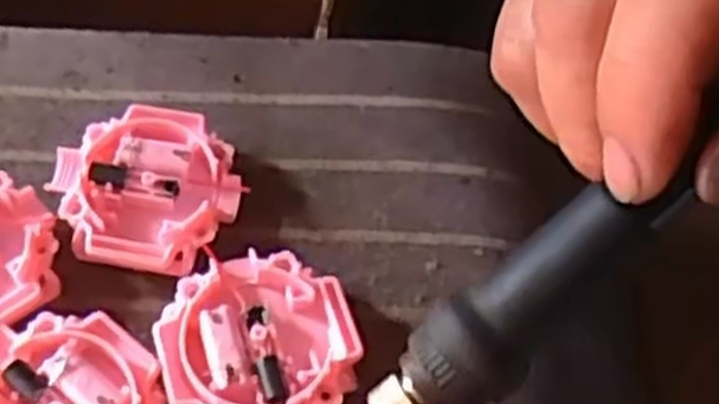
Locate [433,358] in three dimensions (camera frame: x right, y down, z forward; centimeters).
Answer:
(1.4, 3.1, 20.7)

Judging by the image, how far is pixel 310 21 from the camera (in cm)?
93.3

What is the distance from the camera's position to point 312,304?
0.927 feet

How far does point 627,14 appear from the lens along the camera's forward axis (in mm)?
184

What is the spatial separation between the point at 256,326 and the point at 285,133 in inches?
2.92

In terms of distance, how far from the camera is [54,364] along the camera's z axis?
26.2cm

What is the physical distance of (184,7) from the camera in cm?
88.7

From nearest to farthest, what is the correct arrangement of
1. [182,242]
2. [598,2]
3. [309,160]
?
[598,2] < [182,242] < [309,160]

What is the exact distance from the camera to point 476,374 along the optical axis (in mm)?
205

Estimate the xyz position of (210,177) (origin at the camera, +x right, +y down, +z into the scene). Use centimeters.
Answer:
(-4.5, -0.8, 29.9)

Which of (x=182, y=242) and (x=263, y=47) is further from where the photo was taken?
(x=263, y=47)

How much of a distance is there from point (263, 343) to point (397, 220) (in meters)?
0.060

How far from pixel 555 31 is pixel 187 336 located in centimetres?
13.0

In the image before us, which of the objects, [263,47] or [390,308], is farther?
[263,47]

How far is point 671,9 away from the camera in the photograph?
0.178 m

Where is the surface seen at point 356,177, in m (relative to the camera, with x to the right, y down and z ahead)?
(-0.001, -0.008, 0.314)

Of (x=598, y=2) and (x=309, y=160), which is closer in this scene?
(x=598, y=2)

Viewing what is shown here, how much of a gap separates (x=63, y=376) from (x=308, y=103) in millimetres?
118

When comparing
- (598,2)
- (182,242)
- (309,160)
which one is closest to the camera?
(598,2)

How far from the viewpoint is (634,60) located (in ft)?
0.601

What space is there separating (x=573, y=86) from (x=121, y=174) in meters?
0.147

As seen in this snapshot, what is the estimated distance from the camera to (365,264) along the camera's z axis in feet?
0.987

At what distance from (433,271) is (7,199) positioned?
127 mm
